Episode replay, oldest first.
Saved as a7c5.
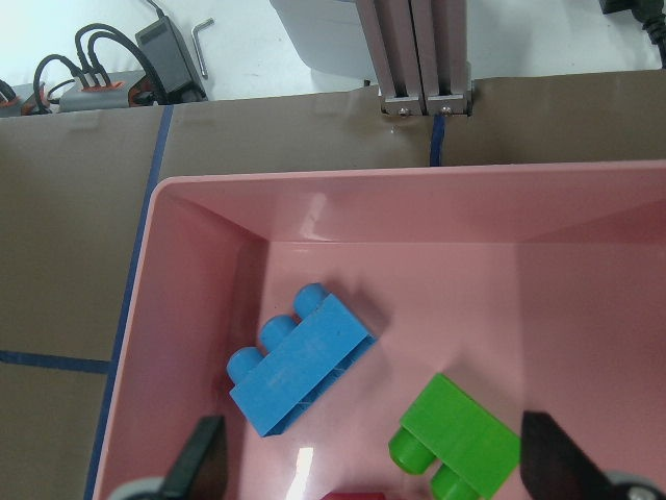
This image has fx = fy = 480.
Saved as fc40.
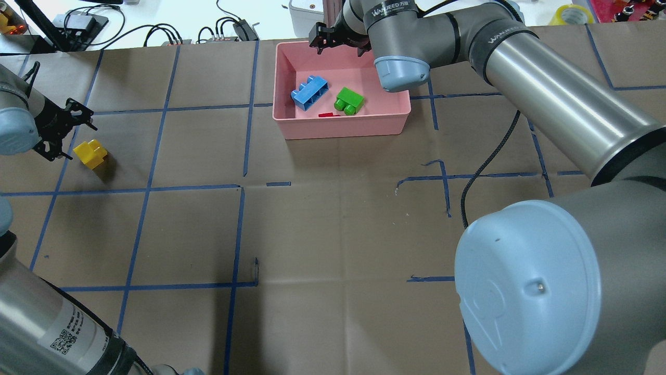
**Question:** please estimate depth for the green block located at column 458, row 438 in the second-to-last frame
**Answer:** 27.3 centimetres

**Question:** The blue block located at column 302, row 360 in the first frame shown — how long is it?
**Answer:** 9.5 centimetres

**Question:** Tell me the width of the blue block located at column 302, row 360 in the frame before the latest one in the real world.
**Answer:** 6.0 centimetres

